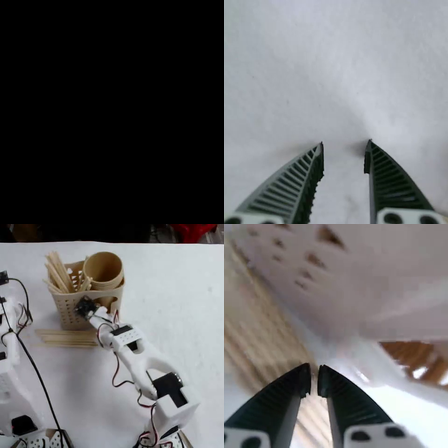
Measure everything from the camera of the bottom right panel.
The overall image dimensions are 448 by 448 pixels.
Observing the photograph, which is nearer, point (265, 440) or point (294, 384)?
point (265, 440)

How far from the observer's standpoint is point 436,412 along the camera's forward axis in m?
0.157

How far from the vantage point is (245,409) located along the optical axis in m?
0.087

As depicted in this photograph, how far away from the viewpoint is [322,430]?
0.136 meters

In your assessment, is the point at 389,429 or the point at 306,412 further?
the point at 306,412

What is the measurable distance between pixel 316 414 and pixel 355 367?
0.131 feet

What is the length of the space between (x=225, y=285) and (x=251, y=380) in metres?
0.059

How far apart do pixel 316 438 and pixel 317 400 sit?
24 mm

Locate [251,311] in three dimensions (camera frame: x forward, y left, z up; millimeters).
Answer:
(126, 52, 15)

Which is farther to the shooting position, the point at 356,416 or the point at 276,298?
the point at 276,298

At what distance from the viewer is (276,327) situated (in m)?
0.130

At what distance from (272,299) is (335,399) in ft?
0.241

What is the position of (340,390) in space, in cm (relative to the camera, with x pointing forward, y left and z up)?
(10.2, -0.2, -2.6)

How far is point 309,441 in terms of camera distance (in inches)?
5.22

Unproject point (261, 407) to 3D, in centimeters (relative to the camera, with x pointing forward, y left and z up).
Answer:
(8.9, 3.2, -3.1)

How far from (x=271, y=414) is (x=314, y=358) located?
0.056m

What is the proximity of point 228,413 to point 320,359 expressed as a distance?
63 mm

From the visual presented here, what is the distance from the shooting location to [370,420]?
0.273 ft

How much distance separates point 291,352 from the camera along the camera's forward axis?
13.3 cm

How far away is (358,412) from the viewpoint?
0.088m

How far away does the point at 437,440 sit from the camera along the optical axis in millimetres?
155
